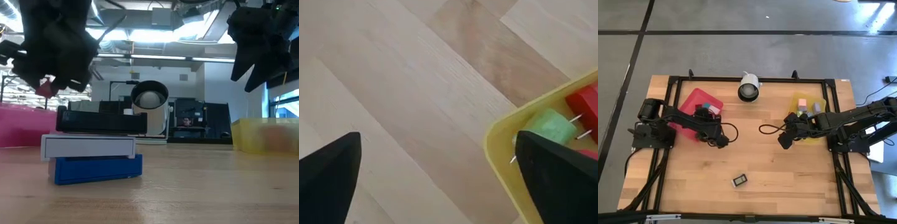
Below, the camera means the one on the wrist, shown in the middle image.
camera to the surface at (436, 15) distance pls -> 24.8cm
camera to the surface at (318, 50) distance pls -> 24.7cm
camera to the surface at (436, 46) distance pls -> 24.4cm
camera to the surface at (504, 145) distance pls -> 23.1cm
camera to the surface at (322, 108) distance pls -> 23.9cm
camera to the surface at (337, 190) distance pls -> 8.0cm
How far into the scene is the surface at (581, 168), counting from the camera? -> 7.8cm
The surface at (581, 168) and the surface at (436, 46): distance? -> 18.8cm
